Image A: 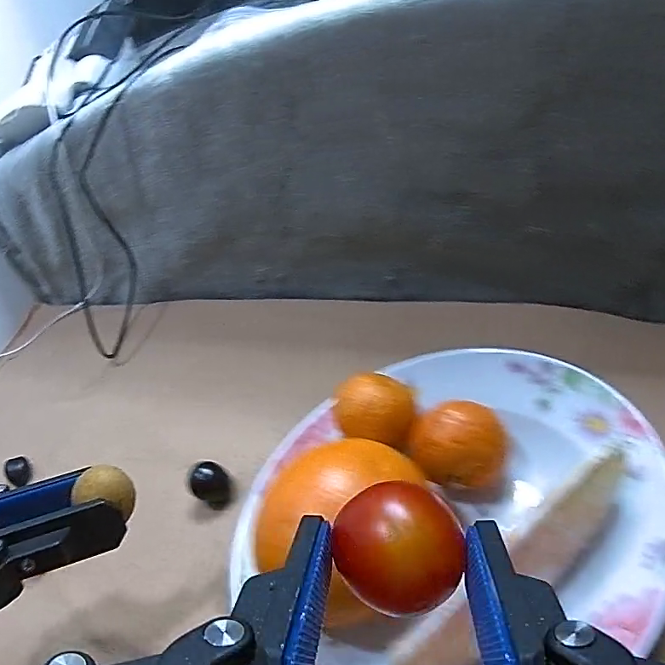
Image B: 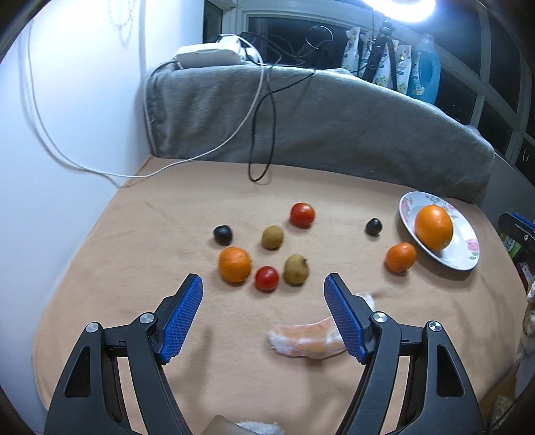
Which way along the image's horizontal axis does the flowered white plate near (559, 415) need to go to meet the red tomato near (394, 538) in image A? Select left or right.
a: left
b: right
a
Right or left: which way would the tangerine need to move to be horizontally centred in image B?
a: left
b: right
a
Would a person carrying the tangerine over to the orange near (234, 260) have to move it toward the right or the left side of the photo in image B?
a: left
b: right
a
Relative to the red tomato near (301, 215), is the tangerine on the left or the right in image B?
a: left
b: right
b
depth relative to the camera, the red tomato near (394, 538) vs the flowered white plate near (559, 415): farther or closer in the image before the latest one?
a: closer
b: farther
a
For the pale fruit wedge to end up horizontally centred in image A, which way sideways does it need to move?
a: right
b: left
b
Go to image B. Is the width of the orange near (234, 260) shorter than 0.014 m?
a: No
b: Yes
a
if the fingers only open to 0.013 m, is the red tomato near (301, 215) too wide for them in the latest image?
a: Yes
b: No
a
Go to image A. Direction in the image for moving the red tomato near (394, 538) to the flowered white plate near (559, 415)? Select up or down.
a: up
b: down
a
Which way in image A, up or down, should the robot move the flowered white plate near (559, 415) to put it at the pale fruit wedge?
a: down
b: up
a
